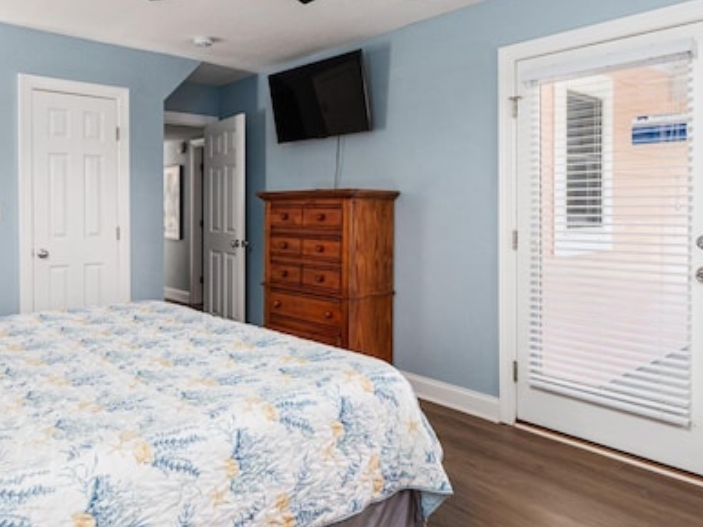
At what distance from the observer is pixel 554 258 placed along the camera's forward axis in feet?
11.0

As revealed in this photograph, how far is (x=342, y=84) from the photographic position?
4.12 metres

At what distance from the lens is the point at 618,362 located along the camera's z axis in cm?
314

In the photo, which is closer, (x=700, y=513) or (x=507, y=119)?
(x=700, y=513)

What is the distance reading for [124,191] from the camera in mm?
4118

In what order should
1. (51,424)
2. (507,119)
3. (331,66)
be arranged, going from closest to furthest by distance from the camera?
(51,424) → (507,119) → (331,66)

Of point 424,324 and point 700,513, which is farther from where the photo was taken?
point 424,324

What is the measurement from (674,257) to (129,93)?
3.62 meters

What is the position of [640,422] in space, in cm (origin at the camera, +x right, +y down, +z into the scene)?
(138, 76, 309)

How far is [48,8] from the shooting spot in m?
3.20

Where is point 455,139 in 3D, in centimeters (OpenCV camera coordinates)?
(64, -80, 372)

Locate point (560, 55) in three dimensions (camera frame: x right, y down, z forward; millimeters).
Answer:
(1114, -1137, 3225)

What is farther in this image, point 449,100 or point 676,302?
point 449,100

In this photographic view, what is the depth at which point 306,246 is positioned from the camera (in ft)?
12.9

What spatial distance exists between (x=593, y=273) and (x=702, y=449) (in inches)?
35.4

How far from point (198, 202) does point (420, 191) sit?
3.76m

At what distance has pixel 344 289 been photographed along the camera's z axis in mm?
3737

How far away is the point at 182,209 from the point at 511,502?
5583 millimetres

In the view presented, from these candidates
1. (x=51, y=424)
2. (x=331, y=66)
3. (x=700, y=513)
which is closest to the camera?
(x=51, y=424)

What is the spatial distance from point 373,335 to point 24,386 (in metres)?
2.52

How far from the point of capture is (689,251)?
2.88 meters

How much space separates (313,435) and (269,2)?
264cm

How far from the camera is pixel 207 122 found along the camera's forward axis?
18.3 feet
